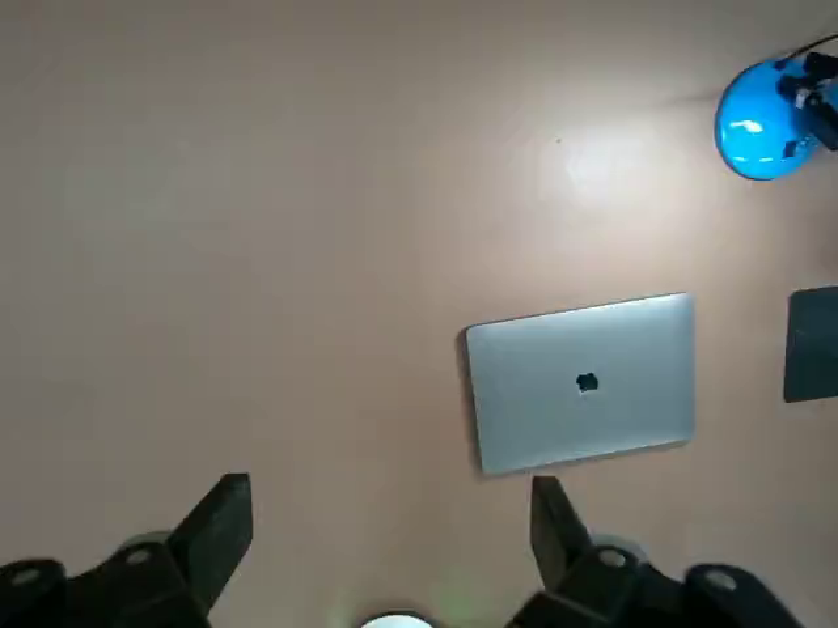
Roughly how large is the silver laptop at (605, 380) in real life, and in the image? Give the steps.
Actual size ≈ 29.7 cm
Opposite edges: (474, 401), (693, 367)
Size in pixels = √((693 - 474)² + (401 - 367)²) = 222 px
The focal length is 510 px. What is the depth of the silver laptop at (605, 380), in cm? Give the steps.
Depth = focal length × actual size / size in pixels = 510 × 29.7 / 222 = 68.2 cm
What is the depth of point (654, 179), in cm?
62.7
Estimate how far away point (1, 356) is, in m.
0.616
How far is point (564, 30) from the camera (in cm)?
58.1
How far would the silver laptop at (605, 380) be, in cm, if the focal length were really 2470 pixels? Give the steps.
Depth = focal length × actual size / size in pixels = 2470 × 29.7 / 222 = 330.4 cm
